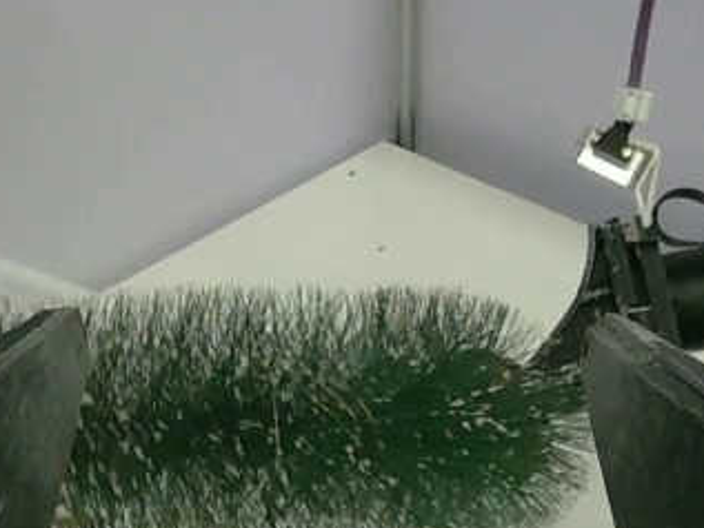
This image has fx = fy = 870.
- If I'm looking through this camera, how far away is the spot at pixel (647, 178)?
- Approximately 19.2 inches
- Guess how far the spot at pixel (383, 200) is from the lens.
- Approximately 42.7 inches
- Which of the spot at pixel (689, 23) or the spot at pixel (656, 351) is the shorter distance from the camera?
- The spot at pixel (656, 351)
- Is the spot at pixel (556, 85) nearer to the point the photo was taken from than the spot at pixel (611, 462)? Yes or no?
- No
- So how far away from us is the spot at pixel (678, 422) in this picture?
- Approximately 4.3 inches
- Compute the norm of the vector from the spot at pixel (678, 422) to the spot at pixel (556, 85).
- Approximately 38.4 inches
